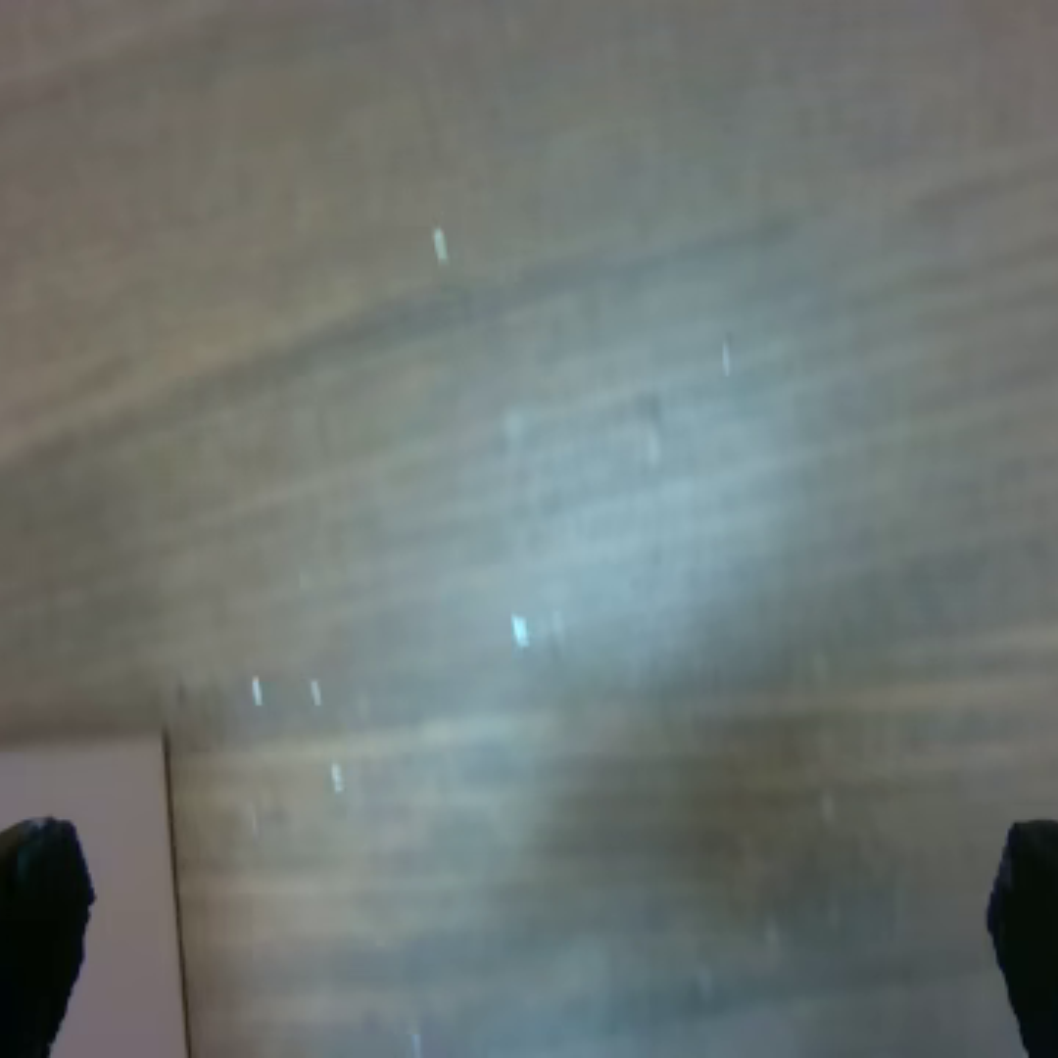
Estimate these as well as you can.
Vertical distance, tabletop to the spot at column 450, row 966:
0.0 centimetres
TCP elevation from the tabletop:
15.8 centimetres
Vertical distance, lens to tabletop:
25.4 centimetres
